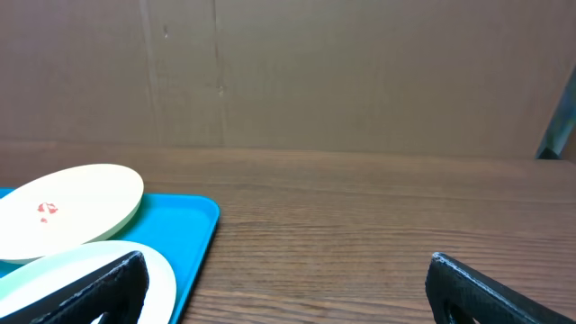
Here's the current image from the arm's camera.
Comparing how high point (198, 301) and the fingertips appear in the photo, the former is lower.
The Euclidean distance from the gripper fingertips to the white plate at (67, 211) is 431 mm.
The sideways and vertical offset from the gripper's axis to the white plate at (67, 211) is 304 mm left and 158 mm down.
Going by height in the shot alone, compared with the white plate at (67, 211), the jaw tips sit lower.
